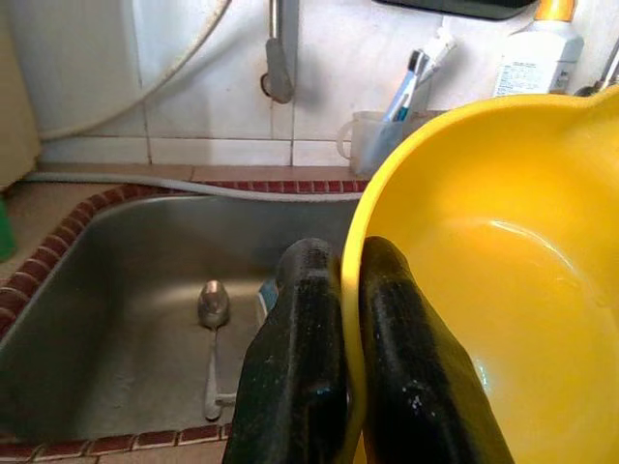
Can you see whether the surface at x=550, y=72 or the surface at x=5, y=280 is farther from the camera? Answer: the surface at x=550, y=72
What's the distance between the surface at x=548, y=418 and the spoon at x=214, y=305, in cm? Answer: approx. 41.7 cm
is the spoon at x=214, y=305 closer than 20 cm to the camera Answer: no
